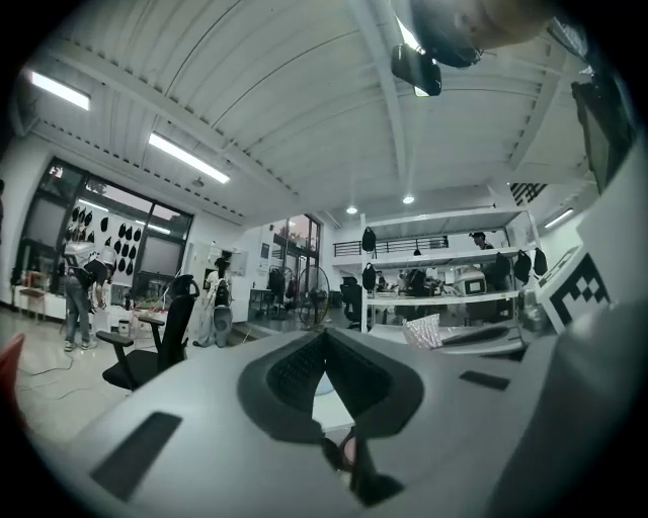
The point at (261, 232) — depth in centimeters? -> 429 centimeters from the camera.
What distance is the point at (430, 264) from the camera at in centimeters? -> About 161 centimeters.
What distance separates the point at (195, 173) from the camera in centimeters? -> The depth is 197 centimeters.
